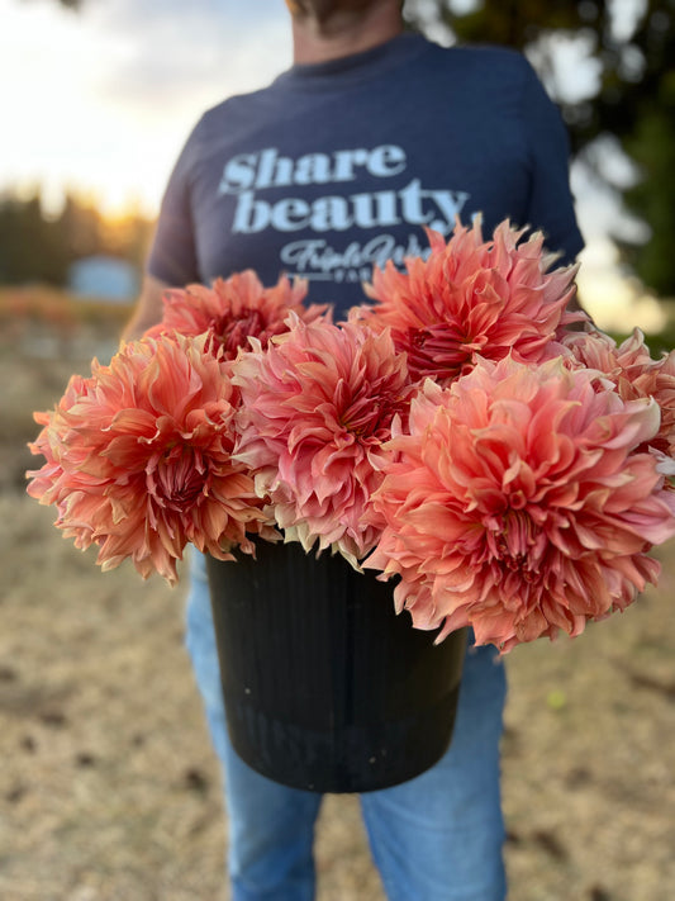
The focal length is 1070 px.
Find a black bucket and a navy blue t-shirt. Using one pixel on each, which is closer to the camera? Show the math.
Black bucket: at (329, 673), depth ≈ 98.6 cm
Navy blue t-shirt: at (365, 167), depth ≈ 126.9 cm
Compare the depths: 98.6 < 126.9
Closer to the camera: black bucket
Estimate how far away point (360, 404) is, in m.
0.877
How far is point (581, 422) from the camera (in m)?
0.813
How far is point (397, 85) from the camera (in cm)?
128.8
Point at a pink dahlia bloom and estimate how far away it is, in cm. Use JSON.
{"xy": [147, 458], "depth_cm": 89.4}
